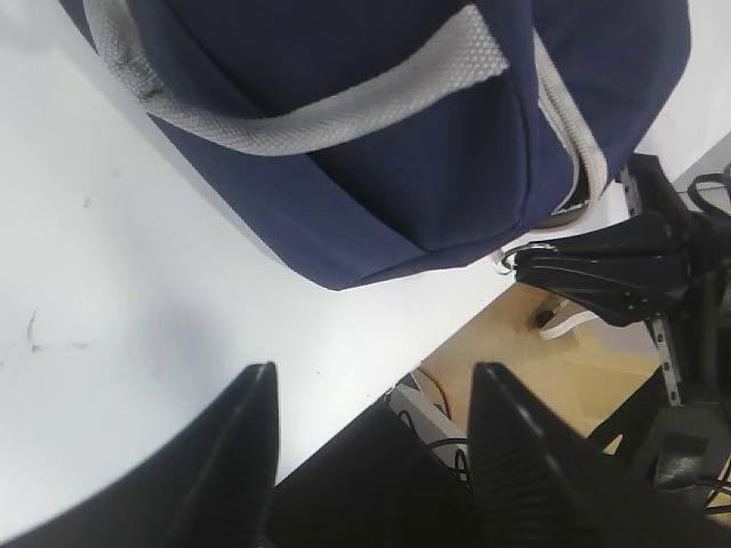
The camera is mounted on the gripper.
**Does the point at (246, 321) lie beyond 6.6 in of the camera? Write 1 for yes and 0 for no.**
1

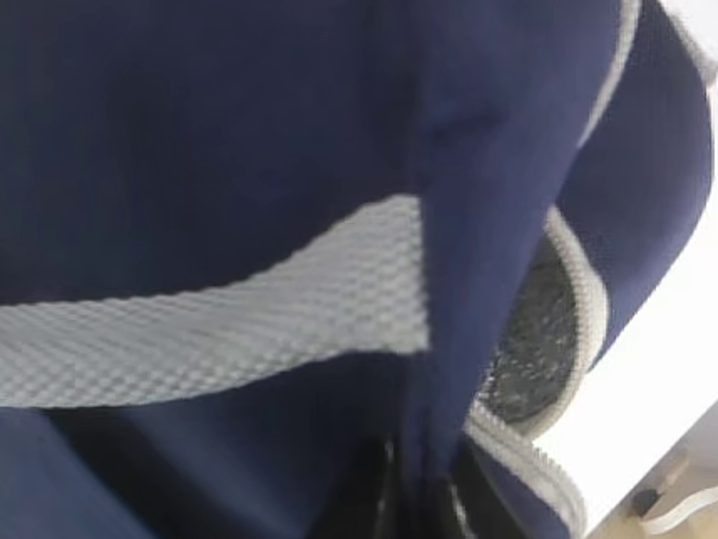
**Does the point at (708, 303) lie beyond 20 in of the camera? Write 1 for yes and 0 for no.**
0

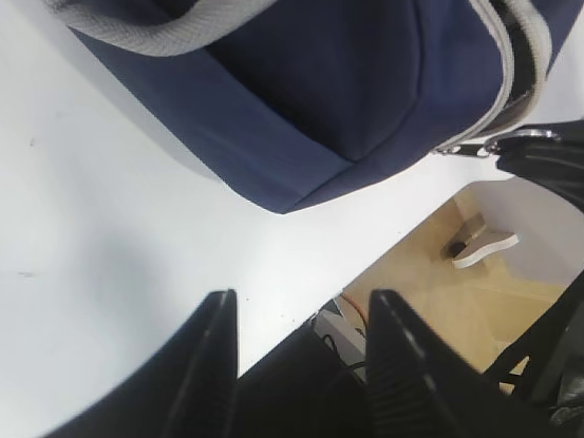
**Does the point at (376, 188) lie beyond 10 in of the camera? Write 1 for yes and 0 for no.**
1

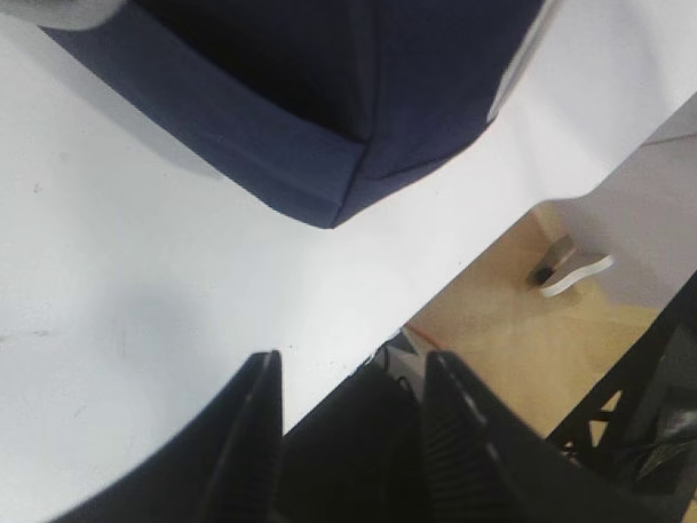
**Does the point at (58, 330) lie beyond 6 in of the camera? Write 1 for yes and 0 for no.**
1

